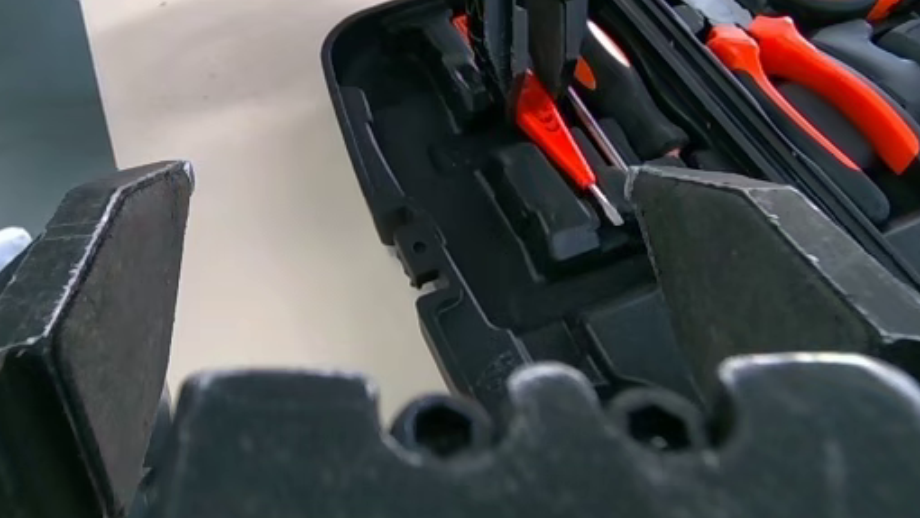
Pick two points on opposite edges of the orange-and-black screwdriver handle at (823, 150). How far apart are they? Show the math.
Real span ≈ 9.9 cm
Opposite edges: (718, 27), (883, 221)
Span in the image = sqrt((883 - 718)^2 + (221 - 27)^2) = 255 px
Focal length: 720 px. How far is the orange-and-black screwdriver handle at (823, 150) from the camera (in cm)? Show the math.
Distance from the camera = focal length * real span / span in the image = 720 * 9.9 / 255 = 28.0 cm
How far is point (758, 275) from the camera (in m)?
0.072
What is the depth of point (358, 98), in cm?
28.8
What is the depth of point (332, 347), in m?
0.243
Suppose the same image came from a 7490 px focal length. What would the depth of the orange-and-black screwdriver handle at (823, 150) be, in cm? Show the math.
Distance from the camera = focal length * real span / span in the image = 7490 * 9.9 / 255 = 290.8 cm
